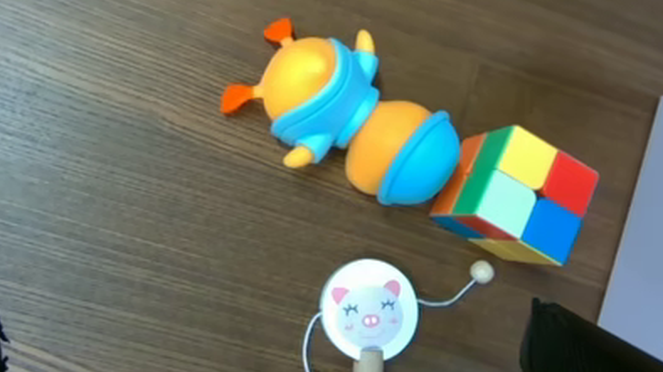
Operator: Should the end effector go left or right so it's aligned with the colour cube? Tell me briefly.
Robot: Confirmed: right.
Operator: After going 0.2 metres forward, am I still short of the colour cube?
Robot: No
